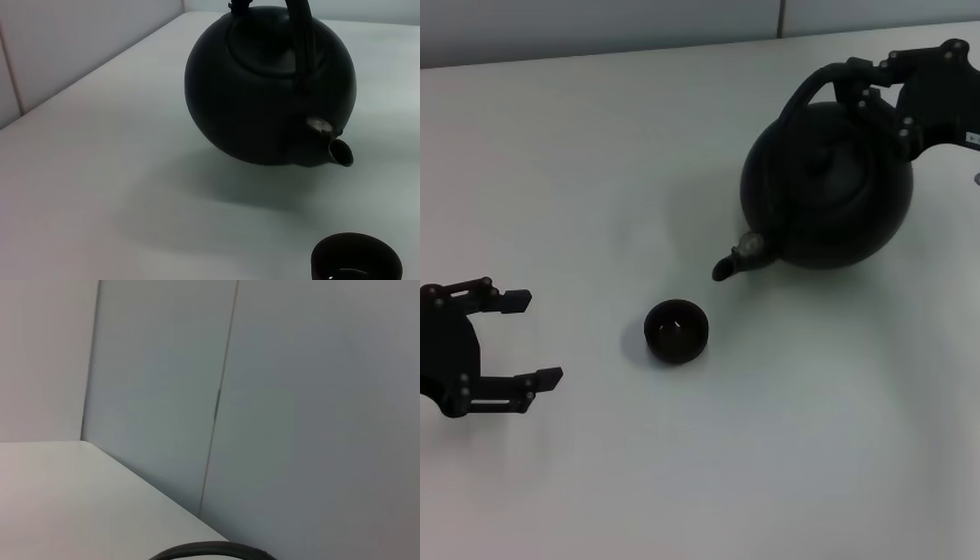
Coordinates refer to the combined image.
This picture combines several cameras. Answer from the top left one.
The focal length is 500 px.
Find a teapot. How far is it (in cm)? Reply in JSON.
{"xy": [267, 87], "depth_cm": 32.7}
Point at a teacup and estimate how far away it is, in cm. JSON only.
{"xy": [356, 273], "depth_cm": 31.7}
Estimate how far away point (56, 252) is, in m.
0.345
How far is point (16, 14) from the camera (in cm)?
50.1
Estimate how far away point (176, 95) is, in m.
0.563
